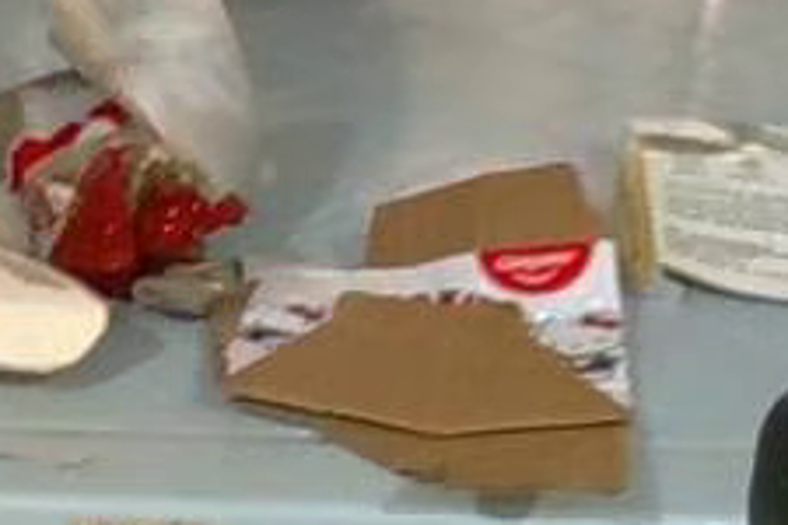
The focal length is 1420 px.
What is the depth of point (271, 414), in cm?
37.8
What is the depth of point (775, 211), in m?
0.49
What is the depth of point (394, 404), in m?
0.37
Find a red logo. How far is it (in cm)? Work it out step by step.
Position in the image: (537, 271)
Endpoints: (485, 272), (586, 266)
Size in pixels = √((586 - 485)² + (272 - 266)²) = 101 px
Physical size ≈ 3.0 cm
Depth = focal length · physical size / size in pixels = 1420 · 3.0 / 101 = 42.2 cm
